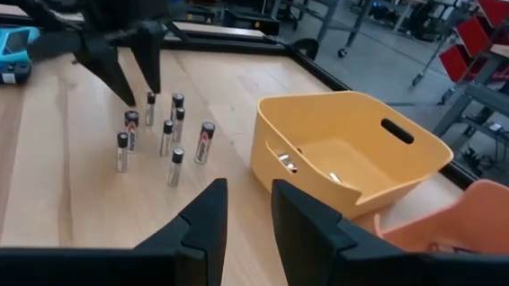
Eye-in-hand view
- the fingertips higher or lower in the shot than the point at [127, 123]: lower
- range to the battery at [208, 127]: 31 centimeters
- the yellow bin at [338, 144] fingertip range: 34 centimeters
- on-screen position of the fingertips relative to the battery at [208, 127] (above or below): below
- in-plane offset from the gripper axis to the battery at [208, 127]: left by 3 centimeters, down by 4 centimeters
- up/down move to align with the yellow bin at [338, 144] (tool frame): down by 10 centimeters
